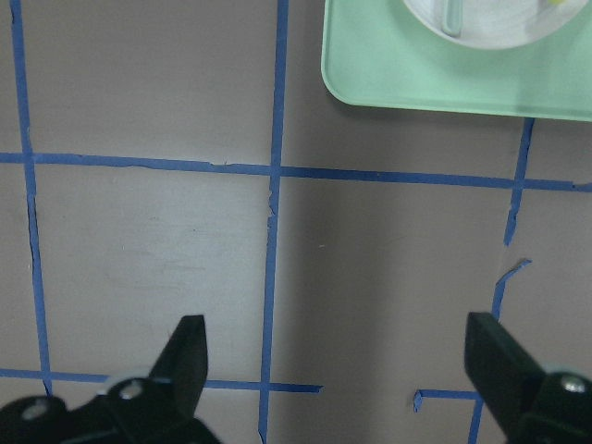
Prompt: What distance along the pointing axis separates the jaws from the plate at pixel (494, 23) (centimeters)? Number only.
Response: 27

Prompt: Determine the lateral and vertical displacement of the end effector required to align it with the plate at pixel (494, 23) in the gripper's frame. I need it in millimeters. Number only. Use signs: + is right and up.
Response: 154, 164

